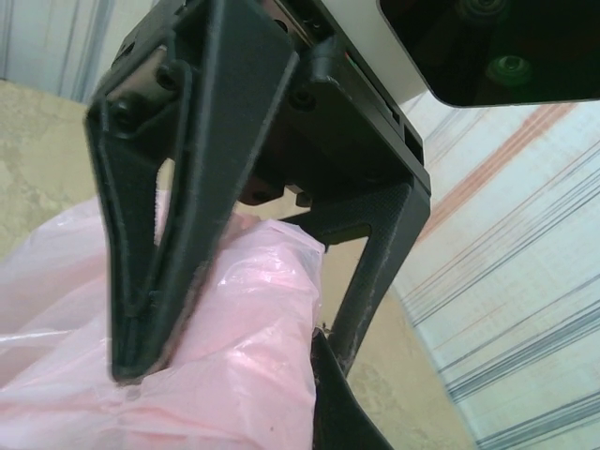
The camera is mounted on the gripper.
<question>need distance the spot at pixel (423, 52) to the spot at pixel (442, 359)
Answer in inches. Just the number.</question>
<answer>25.1</answer>
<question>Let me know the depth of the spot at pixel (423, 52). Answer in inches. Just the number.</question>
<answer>3.9</answer>
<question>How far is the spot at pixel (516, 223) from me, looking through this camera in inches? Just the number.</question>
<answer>22.6</answer>
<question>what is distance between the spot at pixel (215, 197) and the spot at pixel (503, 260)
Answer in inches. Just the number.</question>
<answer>24.1</answer>
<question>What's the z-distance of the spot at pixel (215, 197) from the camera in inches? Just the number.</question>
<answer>3.0</answer>
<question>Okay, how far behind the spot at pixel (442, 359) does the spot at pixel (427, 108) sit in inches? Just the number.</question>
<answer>4.6</answer>
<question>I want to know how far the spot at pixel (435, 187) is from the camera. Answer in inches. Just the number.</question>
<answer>27.7</answer>
